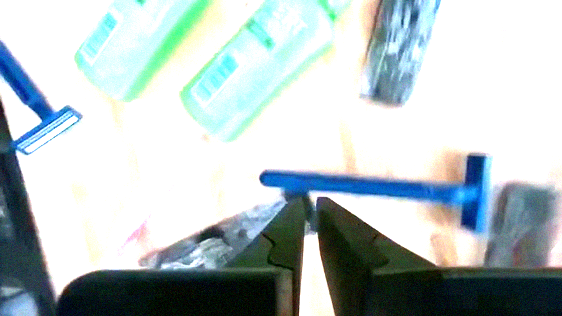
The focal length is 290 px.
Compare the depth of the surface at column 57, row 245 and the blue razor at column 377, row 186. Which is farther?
the surface at column 57, row 245

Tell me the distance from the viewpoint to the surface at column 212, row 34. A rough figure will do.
16 cm

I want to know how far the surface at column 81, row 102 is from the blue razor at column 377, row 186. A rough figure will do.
19 cm

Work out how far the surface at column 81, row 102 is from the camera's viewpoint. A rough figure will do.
18 cm

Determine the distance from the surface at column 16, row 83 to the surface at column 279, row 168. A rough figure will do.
18 cm

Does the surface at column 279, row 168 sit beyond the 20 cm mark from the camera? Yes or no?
no

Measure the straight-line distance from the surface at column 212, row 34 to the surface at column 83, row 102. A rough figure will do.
10 cm

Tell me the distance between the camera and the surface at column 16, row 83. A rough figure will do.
19 cm

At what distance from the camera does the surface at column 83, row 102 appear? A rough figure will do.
18 cm

